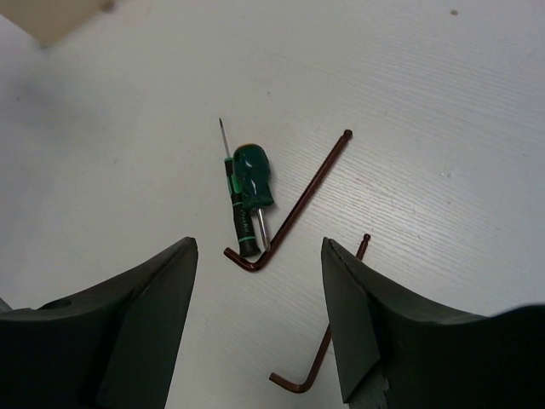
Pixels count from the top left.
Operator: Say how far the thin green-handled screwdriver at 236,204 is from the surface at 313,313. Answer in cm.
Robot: 11.9 cm
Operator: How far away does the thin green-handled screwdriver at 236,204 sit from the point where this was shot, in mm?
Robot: 311 mm
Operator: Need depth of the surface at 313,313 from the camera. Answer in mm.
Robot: 284 mm
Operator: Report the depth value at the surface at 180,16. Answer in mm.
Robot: 398 mm
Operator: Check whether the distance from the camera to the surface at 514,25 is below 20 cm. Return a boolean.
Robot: false
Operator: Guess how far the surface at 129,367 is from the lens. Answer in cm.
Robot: 8.1 cm
